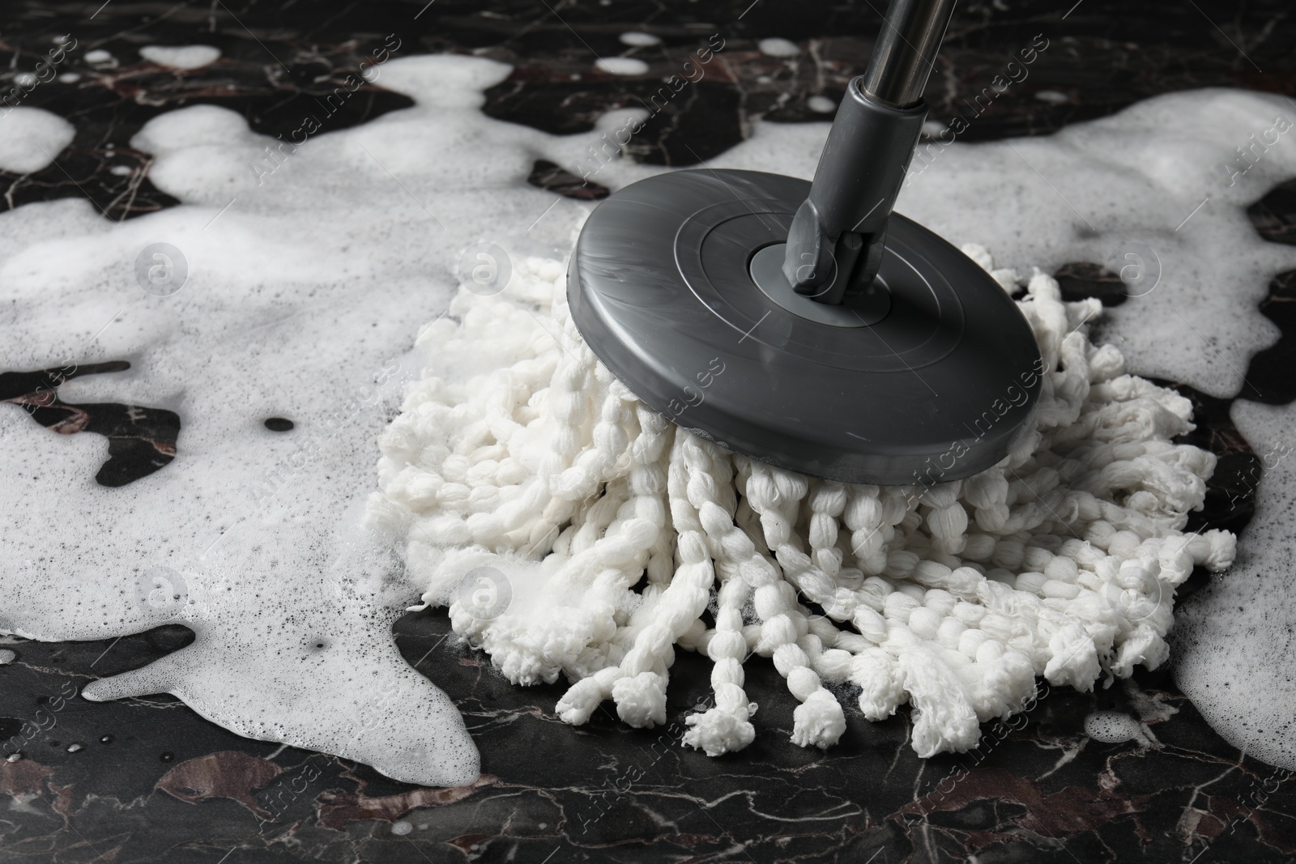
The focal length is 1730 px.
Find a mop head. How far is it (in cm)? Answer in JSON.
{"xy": [783, 544], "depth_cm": 57.1}
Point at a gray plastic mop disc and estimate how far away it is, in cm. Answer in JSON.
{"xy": [801, 350], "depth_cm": 57.7}
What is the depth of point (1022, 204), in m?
0.825
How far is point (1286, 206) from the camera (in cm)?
86.0
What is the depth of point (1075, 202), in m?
0.838
